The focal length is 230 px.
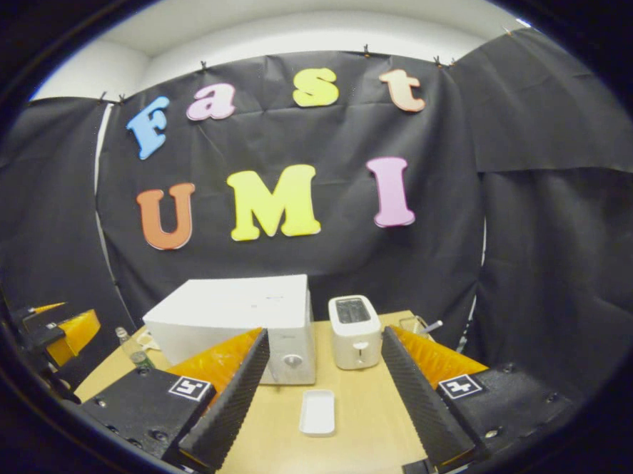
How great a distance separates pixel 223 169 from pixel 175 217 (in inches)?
12.21

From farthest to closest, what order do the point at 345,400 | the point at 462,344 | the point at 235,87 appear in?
the point at 462,344 → the point at 235,87 → the point at 345,400

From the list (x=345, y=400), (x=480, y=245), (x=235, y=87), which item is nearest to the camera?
(x=345, y=400)

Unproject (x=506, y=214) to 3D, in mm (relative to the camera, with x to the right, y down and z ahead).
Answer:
(798, -118, 711)

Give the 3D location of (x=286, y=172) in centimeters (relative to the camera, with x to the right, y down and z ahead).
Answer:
(-11.8, -29.1, 86.4)

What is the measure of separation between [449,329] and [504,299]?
372mm

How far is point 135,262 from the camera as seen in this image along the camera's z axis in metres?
0.833

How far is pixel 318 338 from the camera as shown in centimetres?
69.8

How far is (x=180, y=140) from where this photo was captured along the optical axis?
78.5 cm

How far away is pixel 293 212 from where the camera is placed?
34.79 inches

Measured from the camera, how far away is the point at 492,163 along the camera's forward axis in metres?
0.727

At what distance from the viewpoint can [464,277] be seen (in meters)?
0.922

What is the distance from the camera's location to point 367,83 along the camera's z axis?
79.7 cm

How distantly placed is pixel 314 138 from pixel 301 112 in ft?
0.490

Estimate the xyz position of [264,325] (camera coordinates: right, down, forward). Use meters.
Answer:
(-0.103, 0.197, 0.410)

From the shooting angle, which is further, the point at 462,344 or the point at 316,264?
the point at 462,344

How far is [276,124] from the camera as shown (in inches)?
32.34

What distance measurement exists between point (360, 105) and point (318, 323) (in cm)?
101.8

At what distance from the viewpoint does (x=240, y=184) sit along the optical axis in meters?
0.857

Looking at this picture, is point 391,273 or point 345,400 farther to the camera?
point 391,273

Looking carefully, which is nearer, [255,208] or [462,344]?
[255,208]

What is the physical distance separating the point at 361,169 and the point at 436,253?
0.522m

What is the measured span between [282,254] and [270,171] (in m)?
0.378
